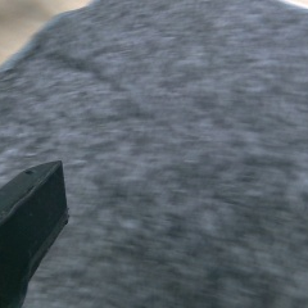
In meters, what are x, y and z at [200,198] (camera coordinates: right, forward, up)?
(0.026, 0.153, -0.024)

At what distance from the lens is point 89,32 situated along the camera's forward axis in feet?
0.762

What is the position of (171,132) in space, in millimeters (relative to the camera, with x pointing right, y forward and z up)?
(11, 176, 13)

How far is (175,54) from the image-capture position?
0.208 meters

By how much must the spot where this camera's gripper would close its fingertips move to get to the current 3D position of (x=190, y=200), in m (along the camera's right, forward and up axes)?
(0.006, 0.041, -0.019)

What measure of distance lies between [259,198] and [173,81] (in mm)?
98

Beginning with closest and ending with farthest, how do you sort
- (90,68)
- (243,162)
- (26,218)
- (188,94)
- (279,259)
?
1. (26,218)
2. (279,259)
3. (243,162)
4. (188,94)
5. (90,68)

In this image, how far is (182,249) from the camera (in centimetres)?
14.2

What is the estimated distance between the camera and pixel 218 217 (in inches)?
5.78

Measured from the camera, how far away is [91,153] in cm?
17.6

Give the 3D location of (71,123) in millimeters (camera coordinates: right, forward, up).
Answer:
(-55, 189, 20)

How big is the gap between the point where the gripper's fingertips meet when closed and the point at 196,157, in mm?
55

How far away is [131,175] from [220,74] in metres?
0.094

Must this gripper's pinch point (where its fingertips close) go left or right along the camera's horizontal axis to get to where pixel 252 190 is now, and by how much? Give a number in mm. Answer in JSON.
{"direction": "right", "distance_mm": 40}

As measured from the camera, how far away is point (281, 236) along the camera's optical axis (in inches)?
5.45

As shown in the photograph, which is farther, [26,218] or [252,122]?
[252,122]

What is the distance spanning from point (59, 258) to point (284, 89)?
0.171 meters

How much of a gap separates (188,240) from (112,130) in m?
0.084

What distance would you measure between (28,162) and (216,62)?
14.4cm

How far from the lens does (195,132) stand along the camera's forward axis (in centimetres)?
17.4

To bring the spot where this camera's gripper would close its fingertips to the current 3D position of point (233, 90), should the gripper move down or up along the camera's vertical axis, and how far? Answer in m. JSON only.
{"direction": "up", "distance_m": 0.049}

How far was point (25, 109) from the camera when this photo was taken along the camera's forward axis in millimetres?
200

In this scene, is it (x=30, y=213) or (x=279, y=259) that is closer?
(x=30, y=213)

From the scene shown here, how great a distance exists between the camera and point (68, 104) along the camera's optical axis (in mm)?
197

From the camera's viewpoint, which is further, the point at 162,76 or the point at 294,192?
the point at 162,76

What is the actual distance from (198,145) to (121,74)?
0.081 m

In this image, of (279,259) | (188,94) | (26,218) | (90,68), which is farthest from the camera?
(90,68)
